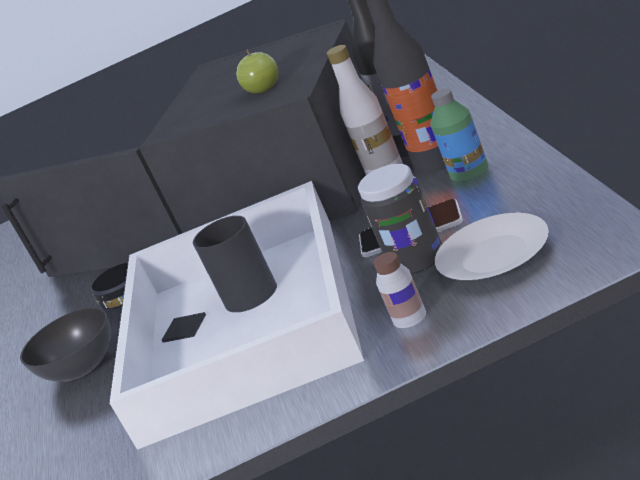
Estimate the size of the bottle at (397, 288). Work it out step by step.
True span: about 9.7 cm
Endpoints: (382, 254), (413, 325)
Apparent span = sqrt((413 - 382)^2 + (325 - 254)^2) = 77 px
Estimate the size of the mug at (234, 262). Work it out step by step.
True span: about 13.6 cm
Endpoints: (214, 222), (256, 306)
Apparent span = sqrt((256 - 214)^2 + (306 - 222)^2) = 94 px
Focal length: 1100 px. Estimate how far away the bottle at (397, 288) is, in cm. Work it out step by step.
Distance from the camera = focal length * true span / apparent span = 1100 * 9.7 / 77 = 138.6 cm
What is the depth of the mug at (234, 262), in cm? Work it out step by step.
Distance from the camera = focal length * true span / apparent span = 1100 * 13.6 / 94 = 159.1 cm
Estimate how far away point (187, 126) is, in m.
1.691
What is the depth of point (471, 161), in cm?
161.7
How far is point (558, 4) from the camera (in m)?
4.116
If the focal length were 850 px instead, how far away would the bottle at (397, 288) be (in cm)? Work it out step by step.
Distance from the camera = focal length * true span / apparent span = 850 * 9.7 / 77 = 107.1 cm
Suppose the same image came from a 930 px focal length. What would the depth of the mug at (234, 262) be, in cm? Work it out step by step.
Distance from the camera = focal length * true span / apparent span = 930 * 13.6 / 94 = 134.6 cm
